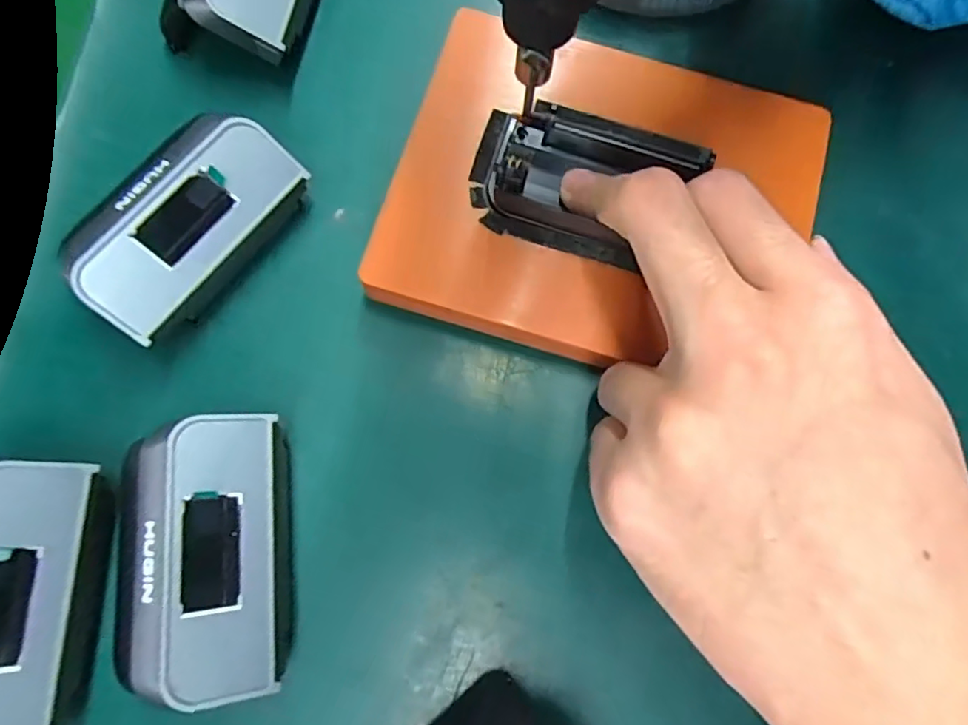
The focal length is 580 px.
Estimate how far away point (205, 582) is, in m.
0.148
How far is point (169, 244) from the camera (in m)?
0.170
